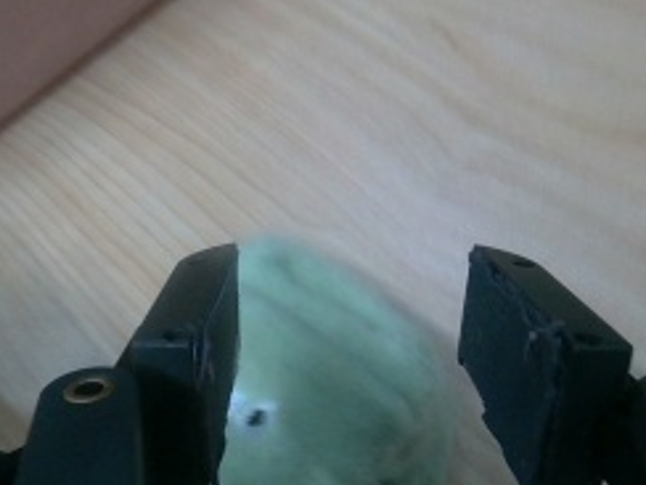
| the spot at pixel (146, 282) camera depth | 0.20 m |
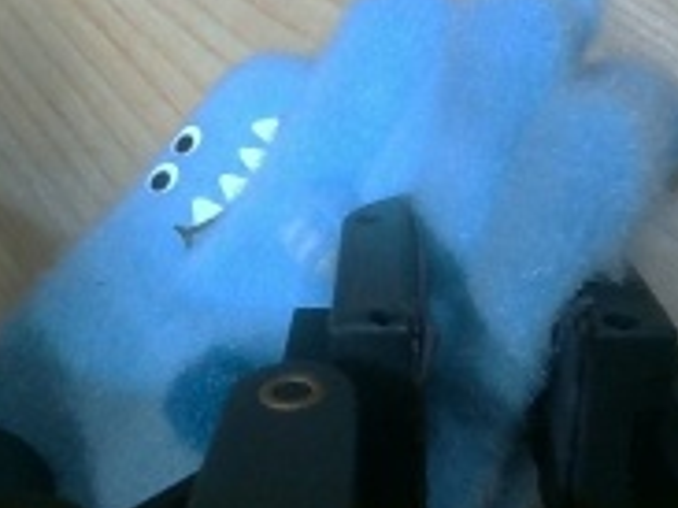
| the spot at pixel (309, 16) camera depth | 0.14 m |
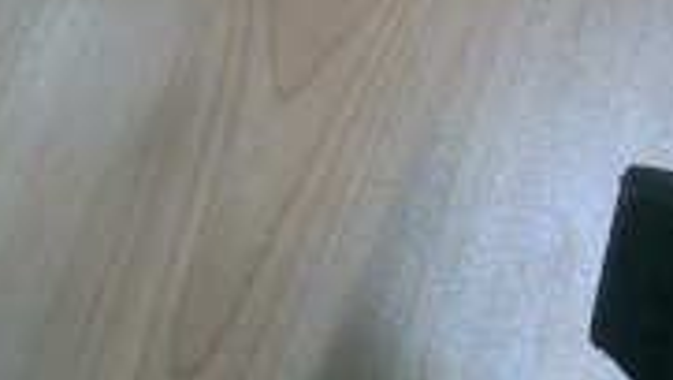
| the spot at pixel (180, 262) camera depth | 0.15 m |
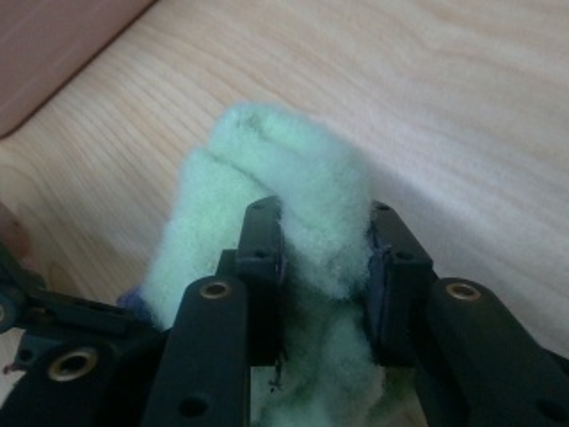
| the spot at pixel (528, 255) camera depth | 0.11 m |
